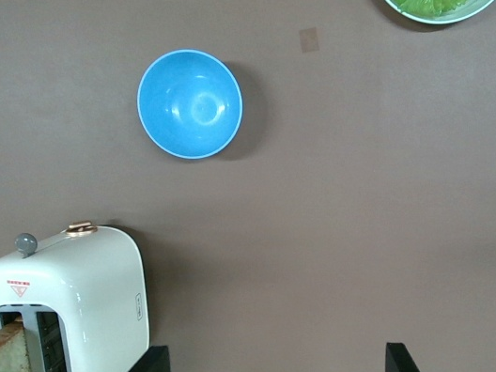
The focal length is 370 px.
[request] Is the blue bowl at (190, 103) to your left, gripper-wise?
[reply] yes
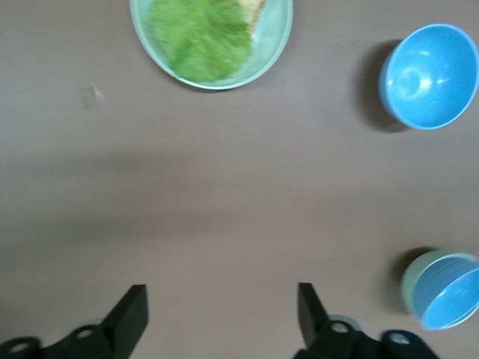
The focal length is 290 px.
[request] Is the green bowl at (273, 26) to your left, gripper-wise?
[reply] no
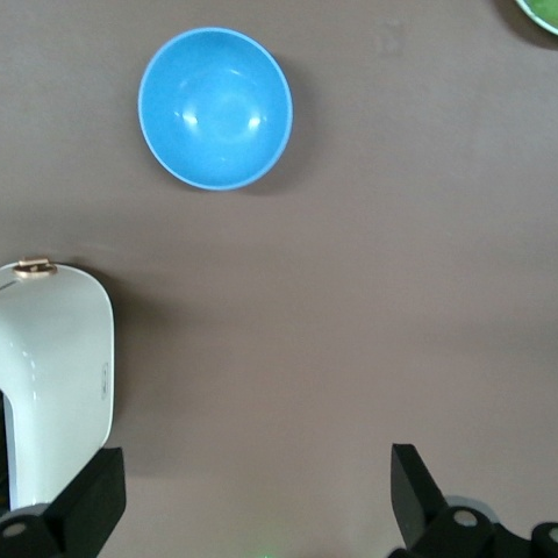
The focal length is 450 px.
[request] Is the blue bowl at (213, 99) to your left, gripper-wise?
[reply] yes
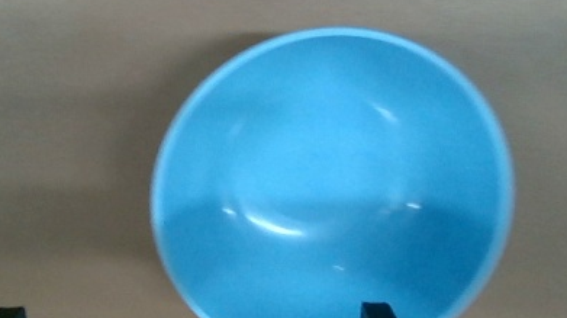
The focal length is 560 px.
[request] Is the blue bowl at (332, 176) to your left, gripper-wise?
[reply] no
